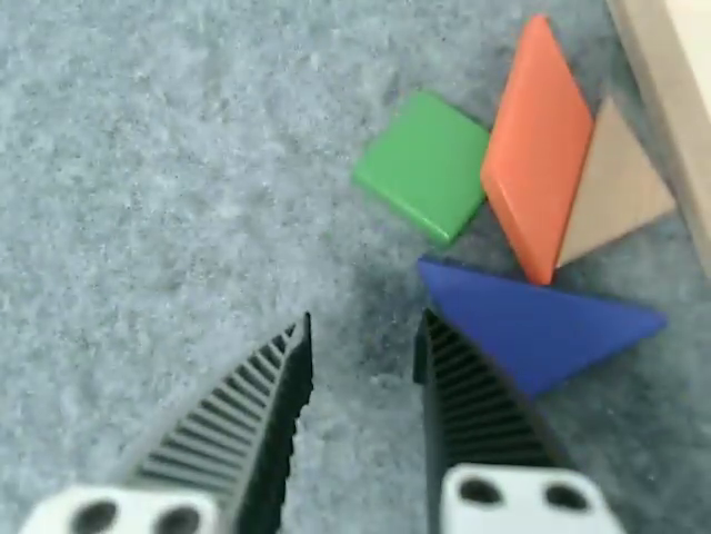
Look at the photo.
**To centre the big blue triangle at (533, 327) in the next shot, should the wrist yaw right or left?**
right

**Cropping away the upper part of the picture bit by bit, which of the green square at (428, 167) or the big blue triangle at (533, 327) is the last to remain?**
the big blue triangle

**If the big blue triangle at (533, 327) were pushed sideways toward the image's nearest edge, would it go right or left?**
right

